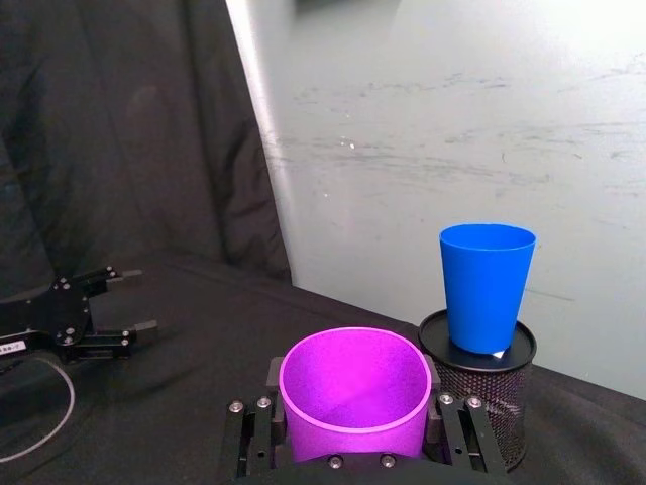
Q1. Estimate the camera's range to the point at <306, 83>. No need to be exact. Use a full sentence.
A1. The camera sees the point at <306, 83> at a depth of 856 millimetres.

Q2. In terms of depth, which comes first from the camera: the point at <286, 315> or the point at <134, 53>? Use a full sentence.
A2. Between the point at <286, 315> and the point at <134, 53>, the lens is nearest to the point at <286, 315>.

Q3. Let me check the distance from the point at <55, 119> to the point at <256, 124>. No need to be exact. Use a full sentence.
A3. Measured point to point, the point at <55, 119> and the point at <256, 124> are 404 millimetres apart.

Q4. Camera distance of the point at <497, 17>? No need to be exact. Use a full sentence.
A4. The picture puts the point at <497, 17> at a depth of 572 millimetres.

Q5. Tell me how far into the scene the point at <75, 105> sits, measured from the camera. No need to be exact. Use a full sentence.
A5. Along the camera's viewing axis, the point at <75, 105> is 739 millimetres out.

